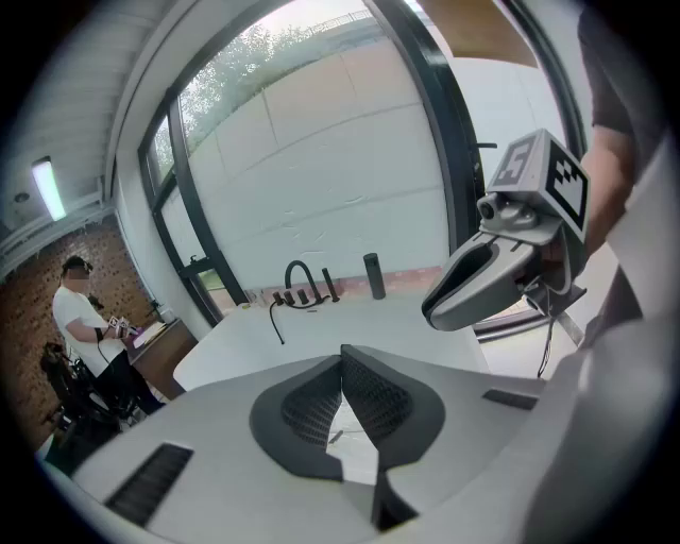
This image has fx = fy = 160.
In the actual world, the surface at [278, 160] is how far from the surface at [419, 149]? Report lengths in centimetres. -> 66.1 cm
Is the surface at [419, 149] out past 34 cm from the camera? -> yes
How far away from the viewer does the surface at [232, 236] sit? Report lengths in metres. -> 0.960 m
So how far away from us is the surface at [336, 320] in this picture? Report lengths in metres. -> 0.720 m
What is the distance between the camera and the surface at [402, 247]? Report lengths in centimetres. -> 74.0 cm
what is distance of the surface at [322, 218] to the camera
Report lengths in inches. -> 30.4 in
